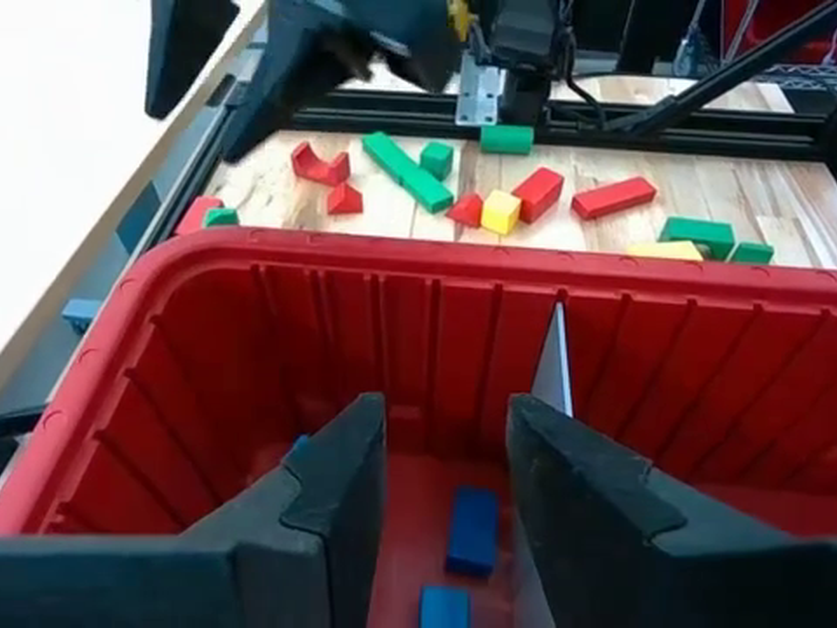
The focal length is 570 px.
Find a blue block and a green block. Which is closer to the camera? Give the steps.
Blue block: at (469, 559), depth ≈ 35.4 cm
Green block: at (710, 234), depth ≈ 54.8 cm
Depths: 35.4 < 54.8
Answer: blue block
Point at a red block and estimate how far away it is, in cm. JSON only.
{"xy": [602, 201], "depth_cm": 60.3}
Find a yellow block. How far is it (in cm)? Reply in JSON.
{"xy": [501, 203], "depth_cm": 58.2}
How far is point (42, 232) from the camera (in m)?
0.546
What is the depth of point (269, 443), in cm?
39.6
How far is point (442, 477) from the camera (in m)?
0.414
